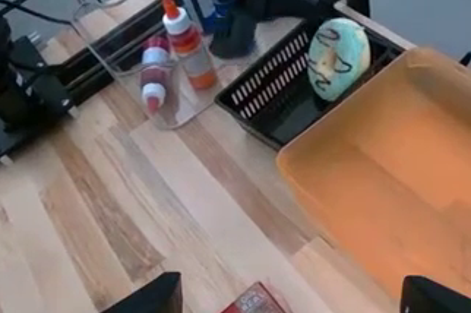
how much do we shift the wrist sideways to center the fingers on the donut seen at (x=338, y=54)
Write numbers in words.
Three inches right.
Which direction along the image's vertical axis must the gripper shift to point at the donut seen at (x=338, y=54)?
Up.
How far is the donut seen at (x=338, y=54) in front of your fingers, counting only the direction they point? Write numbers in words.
Sixteen inches.
